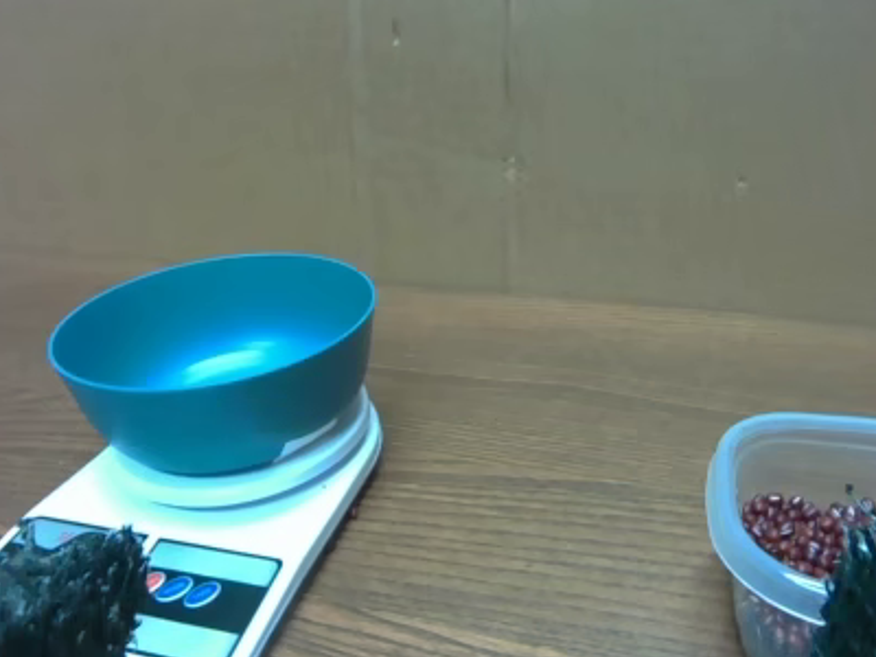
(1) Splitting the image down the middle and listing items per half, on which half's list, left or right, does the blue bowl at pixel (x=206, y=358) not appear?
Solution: right
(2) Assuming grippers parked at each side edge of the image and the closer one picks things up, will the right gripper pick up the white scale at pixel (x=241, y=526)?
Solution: no
